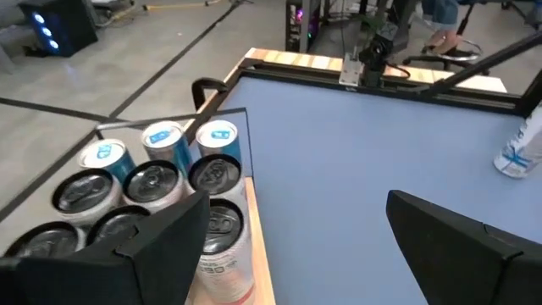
Input: Robot, how far up or down in your own frame do you need to shift to line up with the black-top can at (53, 241), in m?
Output: Down: 0.085 m
Input: Measured only along the gripper's pointing direction, how far away from the fingertips is the white canned beverage at (153, 186), in m?
Output: ~0.142 m
Input: The black-top can at (53, 241) — depth, in m?
Output: ~0.220 m
Input: does the gripper need to shift right to line up with the black-top can at (53, 241)
Return a boolean.
Output: False
Input: left or right for the white canned beverage at (153, 186)
Output: Left
